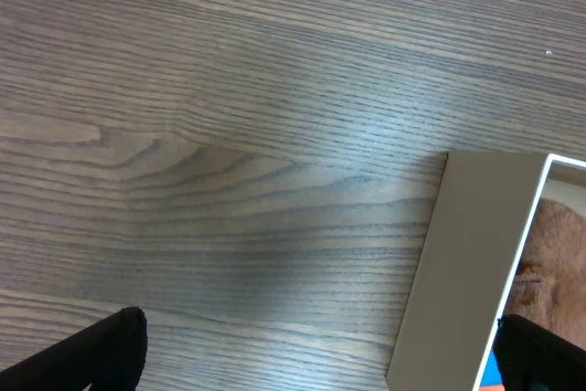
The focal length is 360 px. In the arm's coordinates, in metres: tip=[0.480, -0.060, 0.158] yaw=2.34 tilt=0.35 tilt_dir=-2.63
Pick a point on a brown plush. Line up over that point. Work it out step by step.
Brown plush: pixel (568, 294)
Going straight down, the gripper lands at: (300, 219)
Offset right in the picture: about 0.124 m
Offset up in the picture: about -0.018 m
Picture right, in the arm's axes = (cos(yaw), sin(yaw)) = (cos(2.34), sin(2.34)) = (-0.696, 0.718)
Picture up, in the arm's axes = (-sin(yaw), cos(yaw)) = (-0.718, -0.696)
Move = offset right * picture right + offset up * picture up = 0.124 * (-0.696, 0.718) + (-0.018) * (-0.718, -0.696) = (-0.073, 0.102) m
Target = tip + move = (0.480, -0.060) + (-0.073, 0.102) = (0.407, 0.042) m
Distance to move = sqrt((-0.073)^2 + 0.102^2) = 0.125 m
Already lined up (within 0.02 m)? 0.125 >= 0.02, so no
